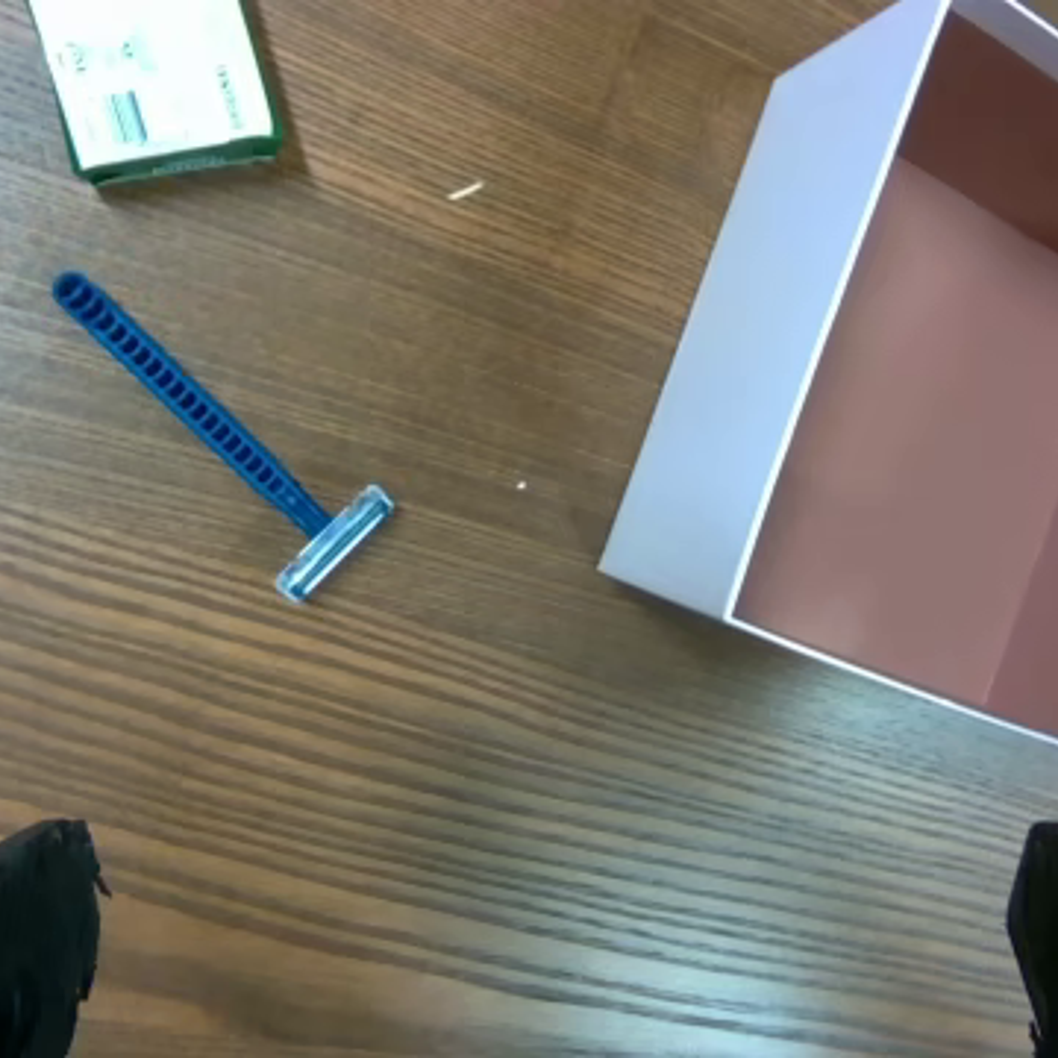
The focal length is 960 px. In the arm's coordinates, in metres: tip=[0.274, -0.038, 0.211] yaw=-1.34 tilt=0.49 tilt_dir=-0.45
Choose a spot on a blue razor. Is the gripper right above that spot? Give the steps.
Blue razor: pixel (333, 533)
Where the gripper would land: (337, 578)
Offset right in the picture ≈ -0.001 m
Offset up in the picture ≈ 0.016 m
Picture right, in the arm's axes = (cos(yaw), sin(yaw)) = (cos(-1.34), sin(-1.34)) = (0.229, -0.973)
Picture up, in the arm's axes = (-sin(yaw), cos(yaw)) = (0.973, 0.229)
Move = offset right × picture right + offset up × picture up = -0.001 × (0.229, -0.973) + 0.016 × (0.973, 0.229) = (0.015, 0.005) m
New position = tip + move = (0.274, -0.038) + (0.015, 0.005) = (0.289, -0.033) m
Length of the move = √(0.015² + 0.005²) = 0.016 m
Lined up (within 0.02 m)? 0.016 < 0.02, so yes
